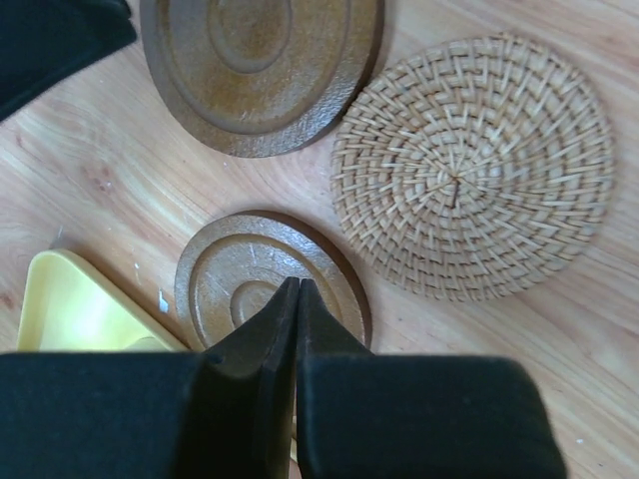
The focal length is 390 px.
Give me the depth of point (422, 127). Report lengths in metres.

around 0.148m

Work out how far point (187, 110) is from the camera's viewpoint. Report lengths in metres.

around 0.182m

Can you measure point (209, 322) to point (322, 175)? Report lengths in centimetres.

around 11.3cm

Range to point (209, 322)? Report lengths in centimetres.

around 22.4cm

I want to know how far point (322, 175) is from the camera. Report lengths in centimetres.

around 17.2cm

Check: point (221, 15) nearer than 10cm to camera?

no

